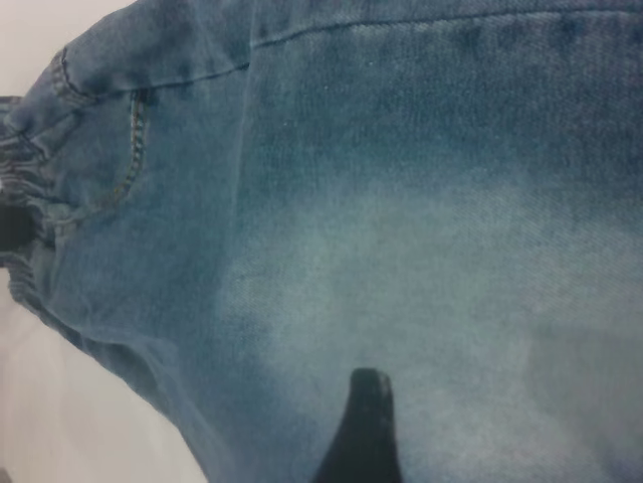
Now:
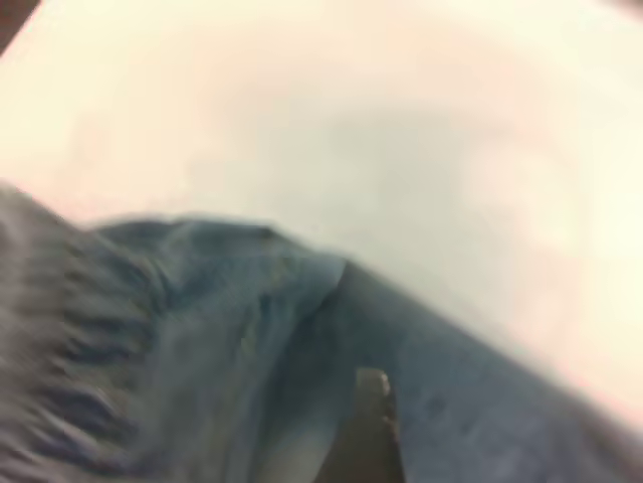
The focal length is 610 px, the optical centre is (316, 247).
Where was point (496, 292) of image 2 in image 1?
out of view
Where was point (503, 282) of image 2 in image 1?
out of view
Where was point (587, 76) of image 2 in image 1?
out of view
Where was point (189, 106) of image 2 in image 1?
out of view
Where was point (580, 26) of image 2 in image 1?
out of view
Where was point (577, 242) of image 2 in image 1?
out of view
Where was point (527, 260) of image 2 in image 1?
out of view
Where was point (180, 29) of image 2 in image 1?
out of view
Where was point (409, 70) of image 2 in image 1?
out of view
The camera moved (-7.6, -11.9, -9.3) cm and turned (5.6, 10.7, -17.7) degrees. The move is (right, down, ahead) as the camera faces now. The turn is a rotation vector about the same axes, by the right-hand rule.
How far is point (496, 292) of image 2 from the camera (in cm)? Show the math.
Match in image 1: out of view, so can't triangulate
Depth by eye ~ 37.1 cm
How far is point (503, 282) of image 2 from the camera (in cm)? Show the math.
Match in image 1: out of view, so can't triangulate
Depth by eye ~ 37.1 cm
